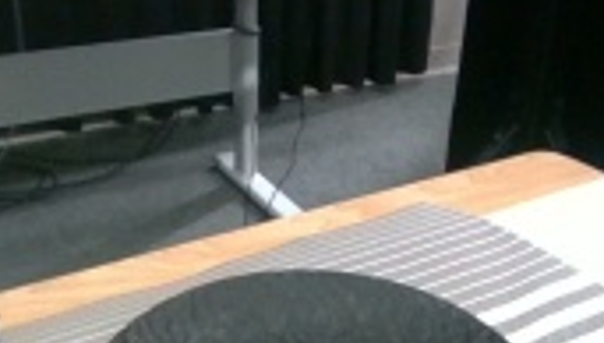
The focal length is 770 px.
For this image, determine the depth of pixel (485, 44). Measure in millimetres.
About 1567 millimetres from the camera.
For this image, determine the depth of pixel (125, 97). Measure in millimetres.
About 1779 millimetres from the camera.
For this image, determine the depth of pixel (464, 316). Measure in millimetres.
About 393 millimetres from the camera.
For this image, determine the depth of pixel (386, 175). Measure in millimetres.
About 2095 millimetres from the camera.
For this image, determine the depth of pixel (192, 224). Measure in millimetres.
About 1814 millimetres from the camera.
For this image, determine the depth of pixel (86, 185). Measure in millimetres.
About 1964 millimetres from the camera.
